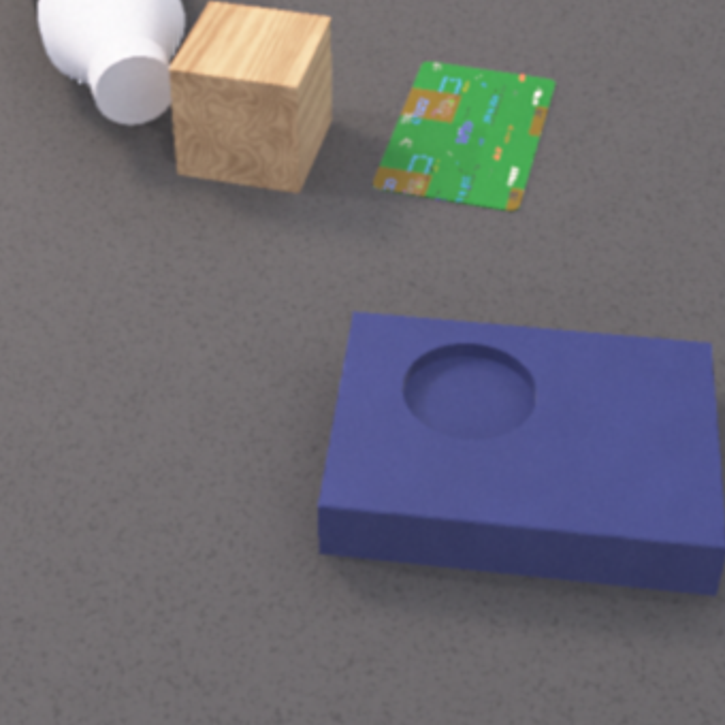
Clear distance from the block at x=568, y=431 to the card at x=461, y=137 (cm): 8.1 cm
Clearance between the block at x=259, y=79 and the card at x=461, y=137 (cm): 2.4 cm
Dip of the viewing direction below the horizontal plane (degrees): 44°
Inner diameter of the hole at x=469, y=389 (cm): 4.0 cm
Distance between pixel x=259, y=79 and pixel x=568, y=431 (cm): 17.1 cm
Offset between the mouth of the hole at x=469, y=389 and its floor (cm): 0.6 cm
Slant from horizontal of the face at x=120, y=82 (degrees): 90°
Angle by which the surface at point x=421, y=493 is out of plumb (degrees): 90°
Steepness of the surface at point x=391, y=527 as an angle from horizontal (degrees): 90°
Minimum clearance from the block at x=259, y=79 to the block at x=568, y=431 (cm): 8.7 cm
